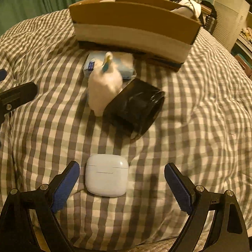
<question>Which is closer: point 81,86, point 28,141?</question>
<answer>Point 28,141 is closer to the camera.</answer>
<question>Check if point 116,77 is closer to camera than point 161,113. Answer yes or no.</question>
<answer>yes</answer>
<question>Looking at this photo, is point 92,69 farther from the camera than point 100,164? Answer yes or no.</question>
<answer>yes</answer>
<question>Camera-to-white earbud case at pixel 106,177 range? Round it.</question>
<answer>12 cm from the camera.</answer>
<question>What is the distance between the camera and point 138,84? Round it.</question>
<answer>About 15 cm.</answer>
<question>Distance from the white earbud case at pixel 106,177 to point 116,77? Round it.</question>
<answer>Somewhere around 10 cm.</answer>
